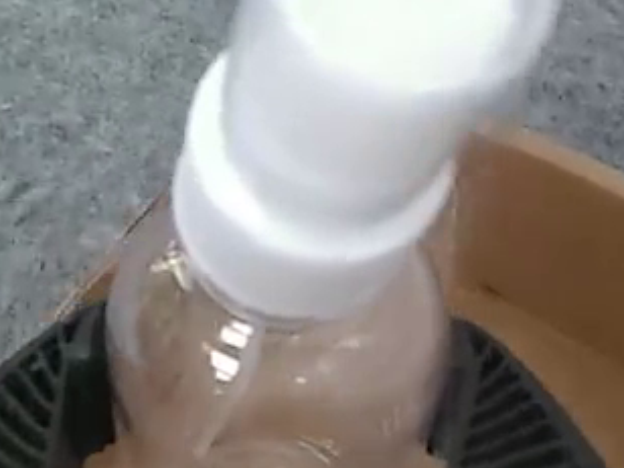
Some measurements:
What's the range from the camera to point (541, 394)? Use inches. Answer: It's about 4.5 in away.
What's the range from the camera to point (215, 234)? Use inches. Answer: It's about 3.3 in away.
What's the range from the camera to point (258, 460)? Use inches. Answer: It's about 4.6 in away.
What's the range from the camera to point (47, 11)? Use inches. Answer: It's about 9.9 in away.
What's the range from the camera to point (487, 349)? Use inches. Answer: It's about 4.8 in away.
What's the range from the camera to point (525, 209)? Use inches. Answer: It's about 7.1 in away.
I'd like the distance from the camera to point (150, 359). Use inches. Answer: I'd say 4.3 in.
